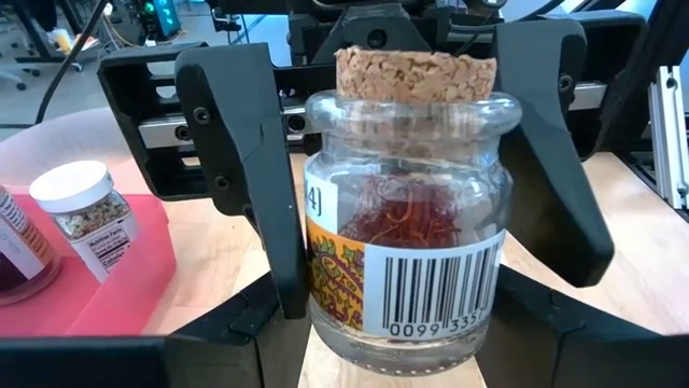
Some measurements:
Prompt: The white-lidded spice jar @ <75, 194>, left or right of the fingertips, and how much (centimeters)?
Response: Around 18.4 cm to the left.

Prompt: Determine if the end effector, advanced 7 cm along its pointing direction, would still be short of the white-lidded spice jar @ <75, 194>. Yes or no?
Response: yes

